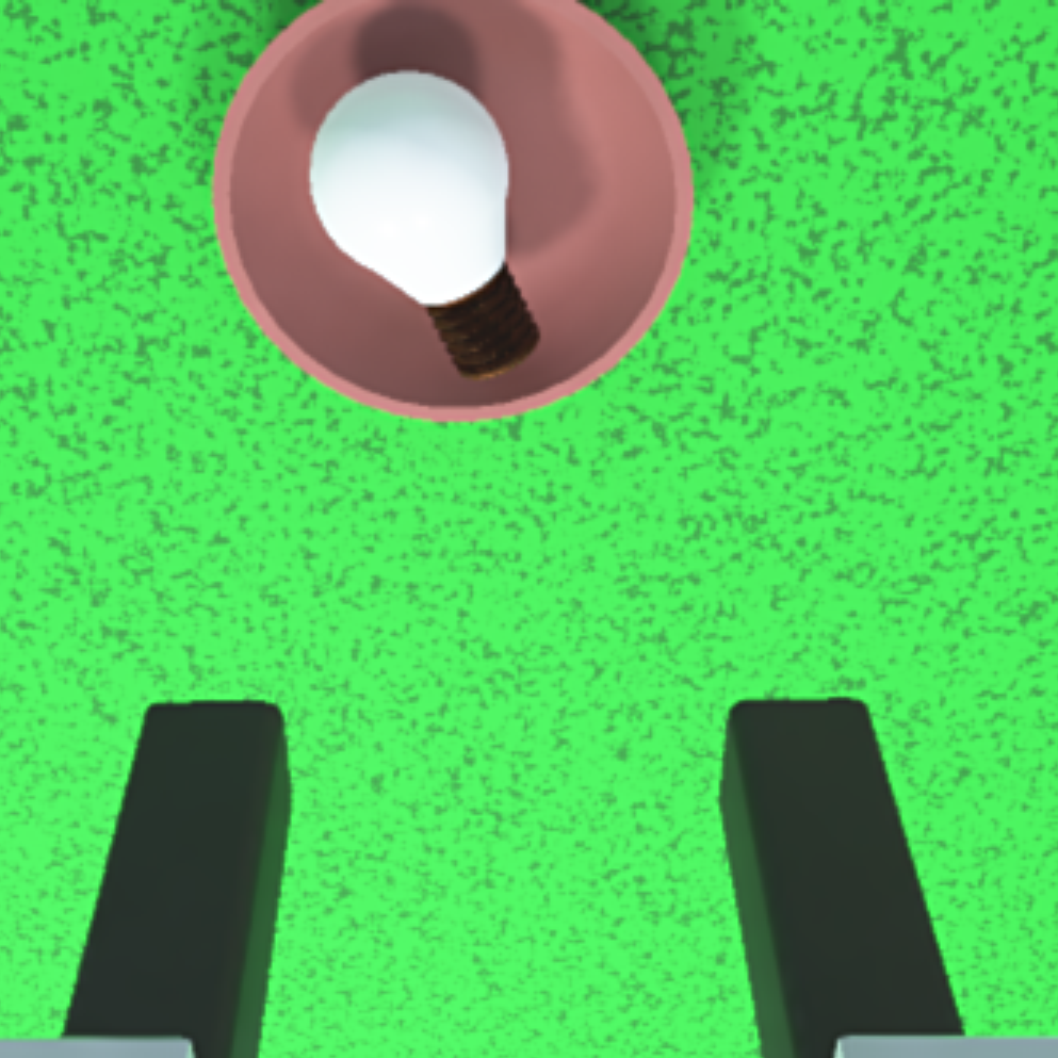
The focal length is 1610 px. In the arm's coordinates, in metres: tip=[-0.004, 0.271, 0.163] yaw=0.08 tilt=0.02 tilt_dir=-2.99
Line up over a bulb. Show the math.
Bulb: pixel (426, 209)
Spot straight below the gripper: (512, 18)
Error right in the picture ≈ -0.014 m
Error up in the picture ≈ -0.021 m
Picture right, in the arm's axes = (cos(yaw), sin(yaw)) = (cos(0.08), sin(0.08)) = (0.997, 0.080)
Picture up, in the arm's axes = (-sin(yaw), cos(yaw)) = (-0.080, 0.997)
Move = error right × picture right + error up × picture up = -0.014 × (0.997, 0.080) + (-0.021) × (-0.080, 0.997) = (-0.012, -0.022) m
Target = tip + move = (-0.004, 0.271) + (-0.012, -0.022) = (-0.016, 0.249) m
Distance to move = √((-0.012)² + (-0.022)²) = 0.025 m
Lined up already (within 0.02 m)? 0.025 ≥ 0.02, so no
